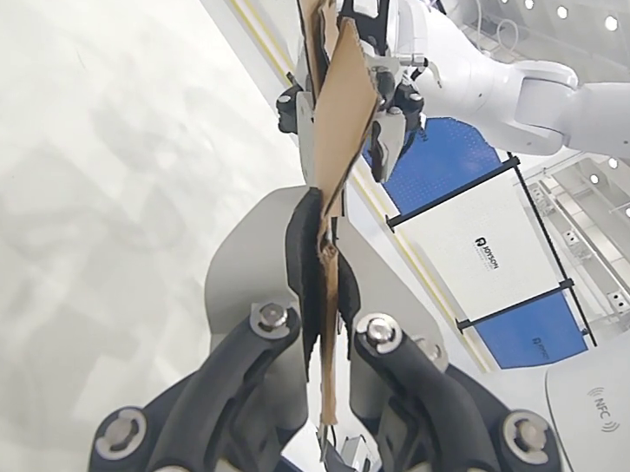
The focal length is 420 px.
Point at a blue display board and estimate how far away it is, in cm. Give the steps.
Pixel: (537, 332)
Endpoints: (490, 350), (576, 319)
Size in the image = √((576 - 490)² + (350 - 319)²) = 91 px
Real size ≈ 78.4 cm
Distance = focal length · real size / size in the image = 420 · 78.4 / 91 = 361.8 cm
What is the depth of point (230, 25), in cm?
255.1
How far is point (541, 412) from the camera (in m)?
0.35
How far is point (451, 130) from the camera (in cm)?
308.3
